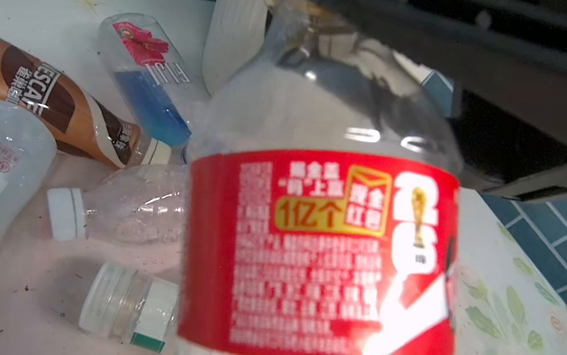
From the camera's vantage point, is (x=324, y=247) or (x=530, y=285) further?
(x=530, y=285)

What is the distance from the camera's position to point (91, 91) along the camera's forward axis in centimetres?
36.9

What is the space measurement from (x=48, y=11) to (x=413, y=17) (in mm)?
437

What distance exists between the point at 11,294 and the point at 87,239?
0.055 meters

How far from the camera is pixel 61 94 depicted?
283 millimetres

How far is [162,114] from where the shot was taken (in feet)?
1.082

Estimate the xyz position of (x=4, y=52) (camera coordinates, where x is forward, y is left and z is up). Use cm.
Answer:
(27.3, 18.5, 7.6)

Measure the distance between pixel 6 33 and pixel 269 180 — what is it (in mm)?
405

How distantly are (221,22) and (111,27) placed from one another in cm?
10.1

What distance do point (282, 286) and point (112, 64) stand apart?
37.4 cm

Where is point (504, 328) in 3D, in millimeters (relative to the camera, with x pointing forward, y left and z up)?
(436, -268, -171)

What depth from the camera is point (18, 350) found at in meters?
0.223

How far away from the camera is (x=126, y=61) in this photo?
13.97 inches

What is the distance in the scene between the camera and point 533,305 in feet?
1.621

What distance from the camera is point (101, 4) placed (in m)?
0.449

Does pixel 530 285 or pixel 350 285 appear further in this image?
pixel 530 285

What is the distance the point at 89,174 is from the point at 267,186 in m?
0.295

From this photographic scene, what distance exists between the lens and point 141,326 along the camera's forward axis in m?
0.231

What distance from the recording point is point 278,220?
0.198 feet

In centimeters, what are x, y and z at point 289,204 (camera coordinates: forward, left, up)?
(6.0, -0.1, -0.4)
